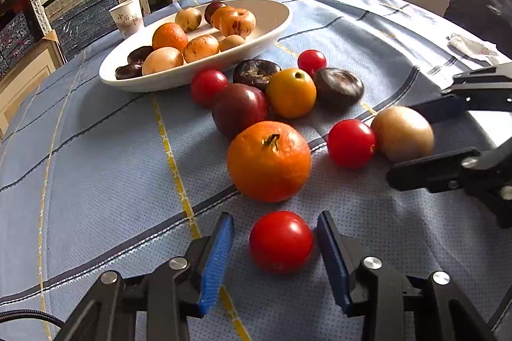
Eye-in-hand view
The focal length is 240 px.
Edge to edge, how wide is the red tomato at [279, 239] in centimeters? Round it.
Answer:
3 centimetres
Tell me the distance between the tan fruit at [166, 58] and the paper cup at [127, 14]. I need it in centimeters. Round it.
Answer:
31 centimetres
From the camera's point of view, is the paper cup or the red tomato at [279, 239] farther away?
Answer:
The paper cup
How much distance separates the camera from the tan fruit at [166, 58] in centimeters? Round it.
Answer:
20 centimetres
